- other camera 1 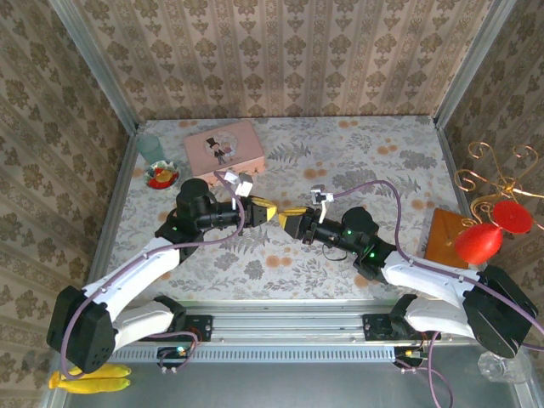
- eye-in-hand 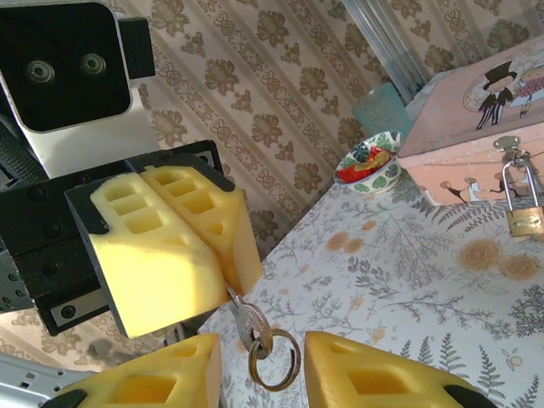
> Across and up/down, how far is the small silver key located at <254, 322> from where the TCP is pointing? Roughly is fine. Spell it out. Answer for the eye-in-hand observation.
left zero centimetres and up one centimetre
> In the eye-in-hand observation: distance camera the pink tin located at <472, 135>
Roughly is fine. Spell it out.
thirty-six centimetres
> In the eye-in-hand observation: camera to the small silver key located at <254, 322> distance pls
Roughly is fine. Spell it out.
nine centimetres
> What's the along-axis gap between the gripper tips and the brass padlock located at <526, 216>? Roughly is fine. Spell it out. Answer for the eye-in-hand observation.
twenty-two centimetres
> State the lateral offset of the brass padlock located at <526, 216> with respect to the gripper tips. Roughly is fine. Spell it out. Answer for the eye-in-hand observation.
right twenty-five centimetres
